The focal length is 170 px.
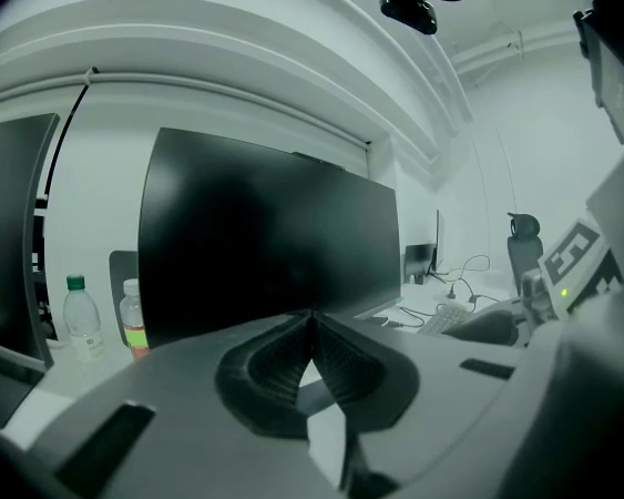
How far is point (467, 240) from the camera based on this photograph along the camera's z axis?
1329 millimetres

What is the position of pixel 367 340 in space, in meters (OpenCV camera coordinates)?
(0.024, 0.040, 0.066)

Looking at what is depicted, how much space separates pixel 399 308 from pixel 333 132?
1020 millimetres

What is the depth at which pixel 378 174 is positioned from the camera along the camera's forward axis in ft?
3.458

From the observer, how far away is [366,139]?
1.015 m

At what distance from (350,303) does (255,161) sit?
29.8 centimetres

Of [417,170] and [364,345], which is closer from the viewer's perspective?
[364,345]

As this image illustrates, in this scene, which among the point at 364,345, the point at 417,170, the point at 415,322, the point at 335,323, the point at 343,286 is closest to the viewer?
the point at 364,345

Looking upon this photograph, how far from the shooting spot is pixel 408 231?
3.542 feet

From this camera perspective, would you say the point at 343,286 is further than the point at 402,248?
No

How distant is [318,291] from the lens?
274 millimetres

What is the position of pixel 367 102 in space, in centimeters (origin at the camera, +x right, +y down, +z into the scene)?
(37.2, -96.5, 84.0)

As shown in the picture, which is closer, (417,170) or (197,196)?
(197,196)

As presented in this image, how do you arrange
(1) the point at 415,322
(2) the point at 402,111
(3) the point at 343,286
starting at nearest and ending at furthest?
(3) the point at 343,286
(1) the point at 415,322
(2) the point at 402,111

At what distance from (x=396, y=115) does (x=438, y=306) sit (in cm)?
128.7

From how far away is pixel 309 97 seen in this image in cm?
64.8

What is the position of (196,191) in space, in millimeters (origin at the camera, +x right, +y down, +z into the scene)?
(-142, -69, 173)

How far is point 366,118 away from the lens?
2.634 feet

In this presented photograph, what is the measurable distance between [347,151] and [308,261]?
99.5cm

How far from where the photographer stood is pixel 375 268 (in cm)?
36.3

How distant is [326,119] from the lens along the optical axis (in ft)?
2.683

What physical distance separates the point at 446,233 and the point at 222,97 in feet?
6.950

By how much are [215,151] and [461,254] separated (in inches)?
80.31
